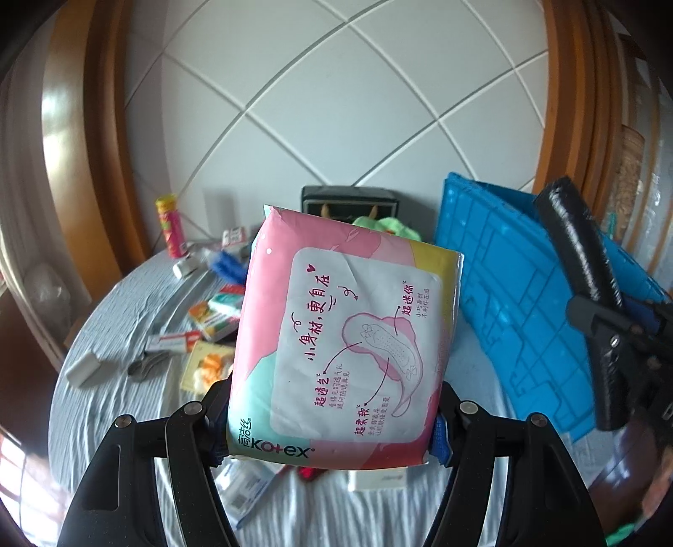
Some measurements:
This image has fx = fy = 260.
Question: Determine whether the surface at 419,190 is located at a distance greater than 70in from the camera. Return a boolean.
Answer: False

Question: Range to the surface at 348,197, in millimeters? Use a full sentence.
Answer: The depth of the surface at 348,197 is 682mm.

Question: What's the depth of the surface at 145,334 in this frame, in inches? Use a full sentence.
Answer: Measured from the camera, the surface at 145,334 is 18.8in away.

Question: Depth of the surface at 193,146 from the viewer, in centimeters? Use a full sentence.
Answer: The surface at 193,146 has a depth from the camera of 64.8cm.

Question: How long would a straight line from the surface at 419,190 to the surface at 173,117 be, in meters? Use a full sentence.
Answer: The straight-line distance between the surface at 419,190 and the surface at 173,117 is 0.848m.

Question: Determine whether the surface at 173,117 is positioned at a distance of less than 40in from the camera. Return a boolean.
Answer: True

